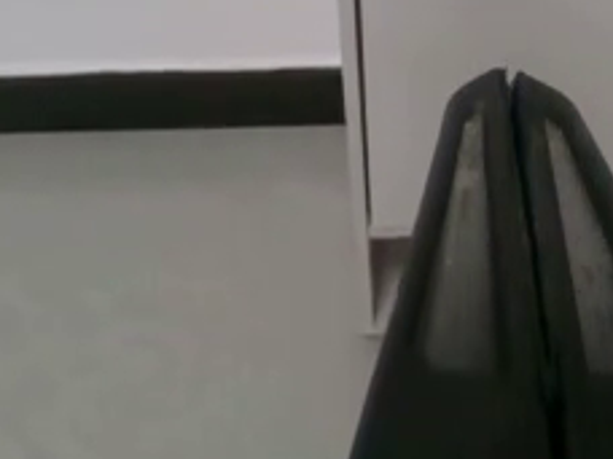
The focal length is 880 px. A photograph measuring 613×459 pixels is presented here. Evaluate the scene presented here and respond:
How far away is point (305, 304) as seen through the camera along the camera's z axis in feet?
2.36

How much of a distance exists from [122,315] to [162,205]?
106 mm

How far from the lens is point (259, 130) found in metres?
0.82

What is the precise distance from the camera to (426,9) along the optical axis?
17.59 inches

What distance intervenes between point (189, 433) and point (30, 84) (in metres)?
0.34

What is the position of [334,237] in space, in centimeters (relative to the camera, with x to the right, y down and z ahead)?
(2.6, 0.5, 75.0)

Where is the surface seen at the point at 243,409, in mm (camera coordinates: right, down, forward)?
(-43, 130, 675)

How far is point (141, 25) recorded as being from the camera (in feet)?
2.51

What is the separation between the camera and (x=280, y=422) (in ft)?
2.18

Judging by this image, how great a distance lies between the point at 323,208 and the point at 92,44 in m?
0.24

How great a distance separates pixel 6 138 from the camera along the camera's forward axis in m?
0.84

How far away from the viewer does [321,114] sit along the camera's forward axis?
31.91 inches

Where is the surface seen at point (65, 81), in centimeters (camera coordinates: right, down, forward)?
(-20.7, -13.2, 79.8)

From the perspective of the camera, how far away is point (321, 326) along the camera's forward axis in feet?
2.32

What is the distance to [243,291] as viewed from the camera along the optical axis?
731 millimetres
